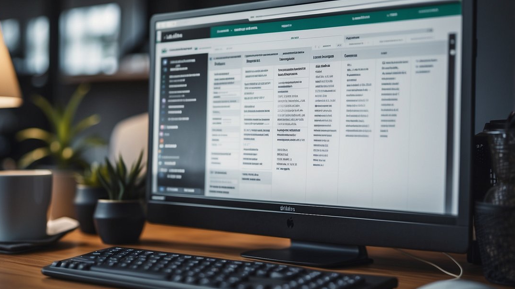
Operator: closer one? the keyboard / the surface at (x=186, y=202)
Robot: The keyboard is closer to the camera.
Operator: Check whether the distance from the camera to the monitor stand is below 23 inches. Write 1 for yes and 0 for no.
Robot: 0
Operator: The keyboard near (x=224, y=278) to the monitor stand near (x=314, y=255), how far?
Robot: Just about 8.4 inches.
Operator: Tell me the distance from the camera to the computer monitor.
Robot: Estimated at 40.9 inches.
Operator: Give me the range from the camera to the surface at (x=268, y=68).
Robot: The depth is 42.5 inches.
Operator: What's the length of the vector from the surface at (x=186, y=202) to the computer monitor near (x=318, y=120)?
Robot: Straight line: 9.4 inches.
